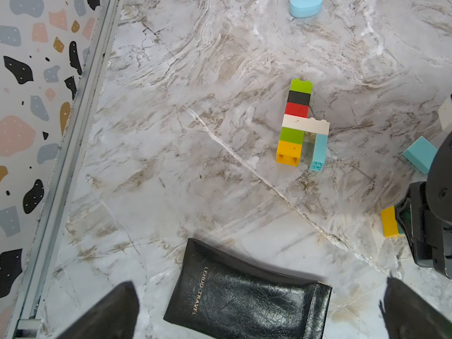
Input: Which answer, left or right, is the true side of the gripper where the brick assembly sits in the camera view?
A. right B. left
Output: A
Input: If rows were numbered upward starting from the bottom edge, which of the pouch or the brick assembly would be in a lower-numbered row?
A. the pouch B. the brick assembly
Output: A
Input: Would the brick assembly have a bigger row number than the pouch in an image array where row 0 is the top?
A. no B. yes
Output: A
